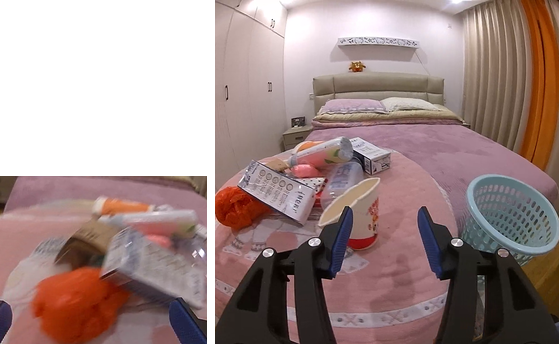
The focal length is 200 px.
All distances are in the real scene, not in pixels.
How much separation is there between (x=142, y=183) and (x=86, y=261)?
1571mm

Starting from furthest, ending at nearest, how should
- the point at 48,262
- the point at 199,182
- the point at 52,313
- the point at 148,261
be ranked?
the point at 199,182 → the point at 48,262 → the point at 148,261 → the point at 52,313

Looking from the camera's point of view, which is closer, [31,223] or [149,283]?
[149,283]

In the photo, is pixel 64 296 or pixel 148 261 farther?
pixel 148 261

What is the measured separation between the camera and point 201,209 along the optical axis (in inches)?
52.68

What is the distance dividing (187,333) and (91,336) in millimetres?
109

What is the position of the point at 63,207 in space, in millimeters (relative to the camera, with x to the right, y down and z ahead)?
(-94, -123, 448)

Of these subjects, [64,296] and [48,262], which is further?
[48,262]

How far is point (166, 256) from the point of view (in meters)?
0.219

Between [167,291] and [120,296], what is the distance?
0.169 feet

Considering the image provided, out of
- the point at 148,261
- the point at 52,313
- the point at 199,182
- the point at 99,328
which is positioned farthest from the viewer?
the point at 199,182

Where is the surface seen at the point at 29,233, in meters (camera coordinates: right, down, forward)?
(-0.133, -0.047, 0.337)

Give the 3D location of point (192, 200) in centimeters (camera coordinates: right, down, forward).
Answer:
(76.8, -49.0, 150.9)

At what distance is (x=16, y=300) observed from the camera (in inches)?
8.93

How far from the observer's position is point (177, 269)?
221 mm

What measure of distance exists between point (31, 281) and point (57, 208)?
0.231 m

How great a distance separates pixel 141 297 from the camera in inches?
9.05

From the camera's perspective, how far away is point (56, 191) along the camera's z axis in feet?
3.582

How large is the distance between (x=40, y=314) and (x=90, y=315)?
0.147 feet

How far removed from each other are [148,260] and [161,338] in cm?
10.0

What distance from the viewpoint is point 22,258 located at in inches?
11.32

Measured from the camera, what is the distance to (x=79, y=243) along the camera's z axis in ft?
0.843

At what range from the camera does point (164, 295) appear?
20.8 cm
